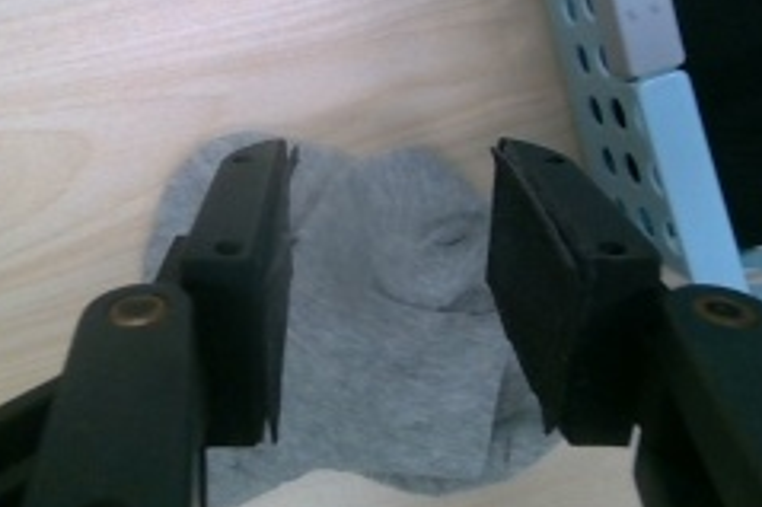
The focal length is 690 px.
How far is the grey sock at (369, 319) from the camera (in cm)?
22.3
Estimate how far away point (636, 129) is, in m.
0.140
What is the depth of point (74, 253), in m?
0.214
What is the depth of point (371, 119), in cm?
21.5
